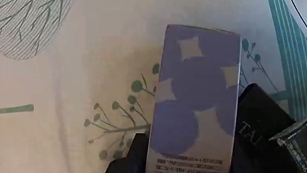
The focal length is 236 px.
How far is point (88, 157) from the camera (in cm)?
12.3
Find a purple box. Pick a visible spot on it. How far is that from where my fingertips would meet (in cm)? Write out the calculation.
Where the fingertips would meet: at (181, 142), depth ≈ 13.1 cm
Purple box: at (195, 114), depth ≈ 9.3 cm
Forward = object depth - fingertip depth = 9.3 - 13.1 = -3.8 cm
Right of the fingertips ≈ 0.5 cm
Down from the fingertips ≈ -2.2 cm
Distance = sqrt(forward^2 + right^2 + down^2) = sqrt((-3.8)^2 + 0.5^2 + (-2.2)^2) = 4.4 cm
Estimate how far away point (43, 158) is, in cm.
11.9
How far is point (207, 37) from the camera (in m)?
0.099
